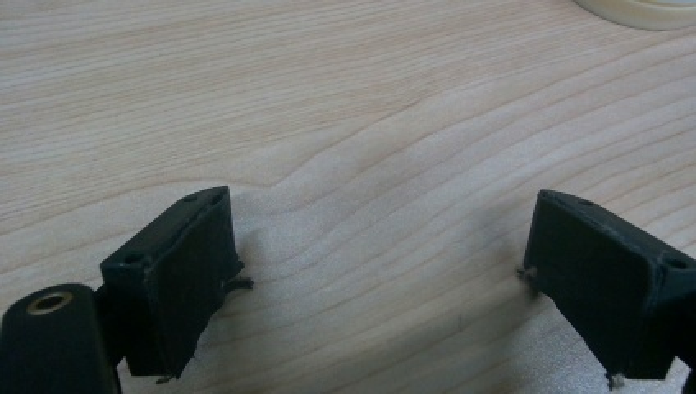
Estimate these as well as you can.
Q: What depth would a depth sensor at the camera report for pixel x=457, y=51?
A: roughly 174 mm
Q: How much distance separates the camera from pixel x=383, y=248?
A: roughly 135 mm
Q: Measure how far pixel x=394, y=148 and pixel x=673, y=210 are from each other.
A: roughly 119 mm
Q: From this vantage point, how far off is pixel x=54, y=63?
A: roughly 159 mm
